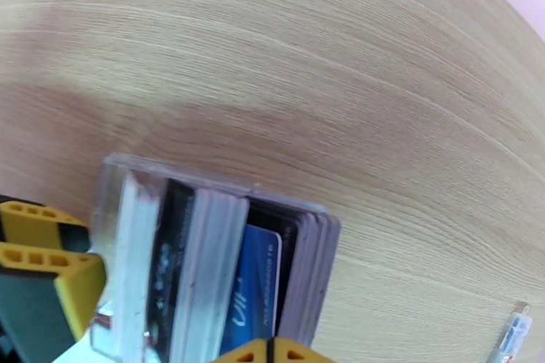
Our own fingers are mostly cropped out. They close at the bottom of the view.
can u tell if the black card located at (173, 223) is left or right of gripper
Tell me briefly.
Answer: Left, as far as I can tell.
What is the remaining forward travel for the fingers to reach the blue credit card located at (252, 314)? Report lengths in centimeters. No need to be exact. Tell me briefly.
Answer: About 2 centimetres.
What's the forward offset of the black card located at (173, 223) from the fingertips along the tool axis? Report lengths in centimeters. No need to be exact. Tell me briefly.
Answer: Roughly 4 centimetres.
